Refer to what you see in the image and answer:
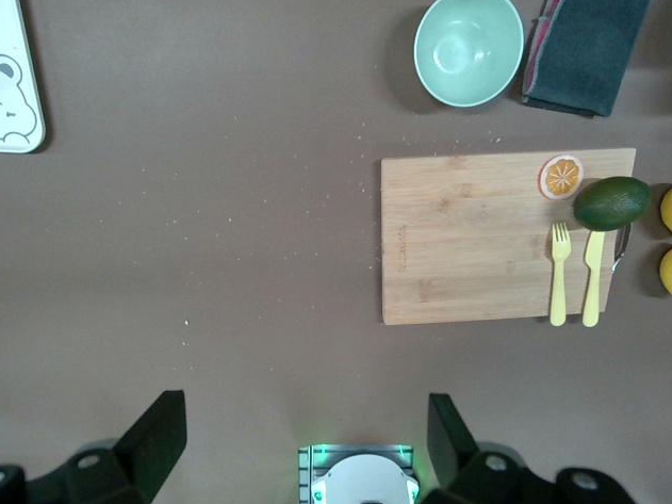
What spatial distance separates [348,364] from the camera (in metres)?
0.64

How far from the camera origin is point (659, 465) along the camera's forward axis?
2.353ft

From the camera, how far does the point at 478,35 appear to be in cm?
46.7

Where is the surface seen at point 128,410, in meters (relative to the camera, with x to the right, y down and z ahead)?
(-0.335, 0.256, 0.660)

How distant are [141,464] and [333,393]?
567mm

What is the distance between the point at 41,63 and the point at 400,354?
609 mm

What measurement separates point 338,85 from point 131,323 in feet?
1.47

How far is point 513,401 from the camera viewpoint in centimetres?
66.6

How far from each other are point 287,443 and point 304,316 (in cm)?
24.3

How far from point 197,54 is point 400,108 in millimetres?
254

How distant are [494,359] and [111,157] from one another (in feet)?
2.03

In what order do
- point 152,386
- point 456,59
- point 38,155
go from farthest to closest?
point 152,386
point 38,155
point 456,59

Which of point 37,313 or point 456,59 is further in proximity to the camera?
point 37,313

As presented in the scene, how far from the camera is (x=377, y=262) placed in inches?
22.88

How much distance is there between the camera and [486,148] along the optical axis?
53.1cm

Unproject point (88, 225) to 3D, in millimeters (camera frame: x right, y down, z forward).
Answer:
(-335, -36, 556)

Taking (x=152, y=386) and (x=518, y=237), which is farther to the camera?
(x=152, y=386)

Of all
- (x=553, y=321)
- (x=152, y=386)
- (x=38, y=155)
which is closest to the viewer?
(x=38, y=155)

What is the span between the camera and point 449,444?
0.12m

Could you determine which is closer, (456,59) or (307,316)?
(456,59)

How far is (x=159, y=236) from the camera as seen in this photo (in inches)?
22.18

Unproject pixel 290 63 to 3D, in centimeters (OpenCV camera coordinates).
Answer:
(-5.5, -22.7, 49.5)

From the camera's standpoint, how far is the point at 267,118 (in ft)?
1.69
